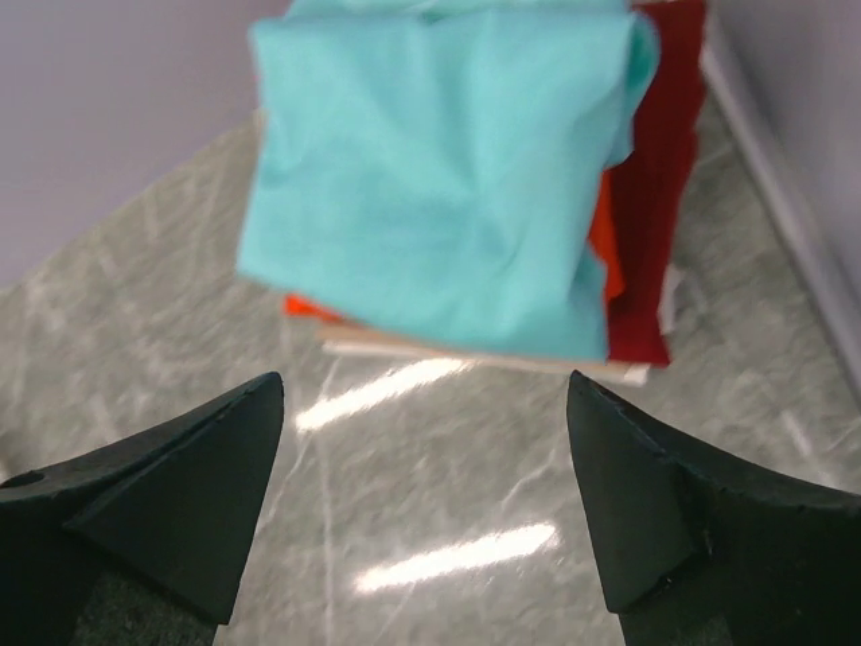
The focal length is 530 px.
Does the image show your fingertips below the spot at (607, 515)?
no
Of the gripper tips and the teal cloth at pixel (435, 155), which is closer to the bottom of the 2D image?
the gripper tips
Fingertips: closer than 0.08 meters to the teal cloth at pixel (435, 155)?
no
